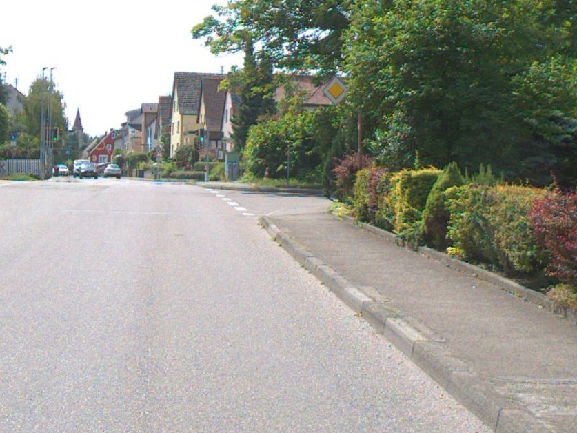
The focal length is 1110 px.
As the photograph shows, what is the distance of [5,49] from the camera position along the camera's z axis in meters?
64.2

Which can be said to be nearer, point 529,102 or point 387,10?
point 529,102

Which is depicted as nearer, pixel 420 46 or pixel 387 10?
pixel 420 46

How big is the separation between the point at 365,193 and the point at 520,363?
1186cm

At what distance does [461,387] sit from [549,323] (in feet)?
6.60

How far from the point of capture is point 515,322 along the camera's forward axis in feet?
29.6

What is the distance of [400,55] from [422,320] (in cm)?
896

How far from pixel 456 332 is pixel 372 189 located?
10103 mm

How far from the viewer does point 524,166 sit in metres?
17.5

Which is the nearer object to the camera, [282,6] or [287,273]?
[287,273]

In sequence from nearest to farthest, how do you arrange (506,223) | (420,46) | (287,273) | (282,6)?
(506,223) → (287,273) → (420,46) → (282,6)

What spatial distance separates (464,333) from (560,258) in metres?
1.94

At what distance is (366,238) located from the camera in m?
16.4

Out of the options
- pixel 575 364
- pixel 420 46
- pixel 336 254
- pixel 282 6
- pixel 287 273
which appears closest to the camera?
pixel 575 364

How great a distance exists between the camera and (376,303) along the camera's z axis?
1000cm

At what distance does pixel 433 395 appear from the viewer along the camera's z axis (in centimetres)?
713

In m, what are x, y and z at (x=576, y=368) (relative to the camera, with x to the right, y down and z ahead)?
(1.81, 0.90, 7.32)

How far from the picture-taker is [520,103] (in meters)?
17.8

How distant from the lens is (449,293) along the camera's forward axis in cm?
1063

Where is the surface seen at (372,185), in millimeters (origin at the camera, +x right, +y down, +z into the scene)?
(1371, -497, 18569)

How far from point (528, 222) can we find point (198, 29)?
34.1 metres

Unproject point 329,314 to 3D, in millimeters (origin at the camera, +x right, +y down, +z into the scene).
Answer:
(364, 834, 10167)

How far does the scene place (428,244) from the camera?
14707 millimetres
